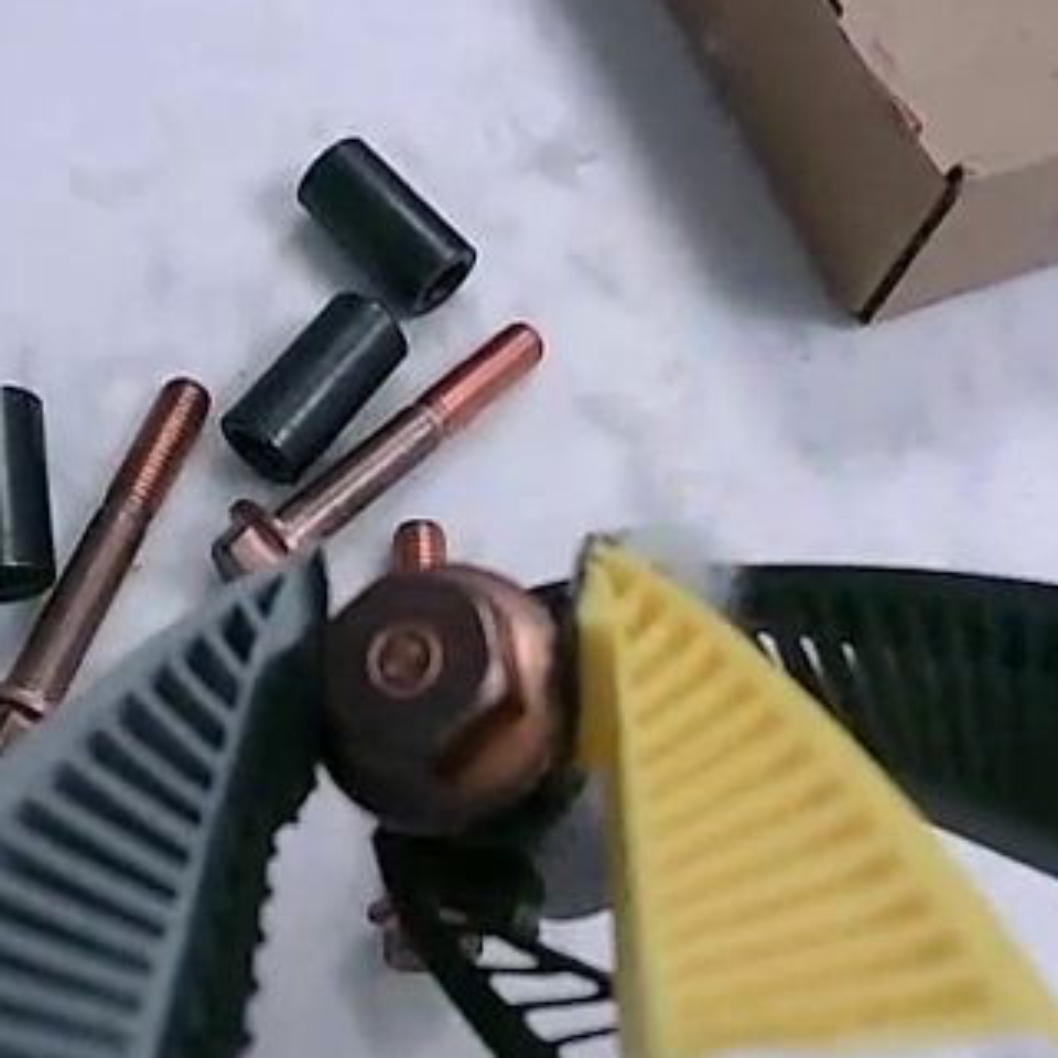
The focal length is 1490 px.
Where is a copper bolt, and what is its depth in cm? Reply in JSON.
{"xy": [441, 702], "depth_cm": 11.7}
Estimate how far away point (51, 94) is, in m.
0.303
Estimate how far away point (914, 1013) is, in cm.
8.2
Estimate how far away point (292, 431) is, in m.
0.259
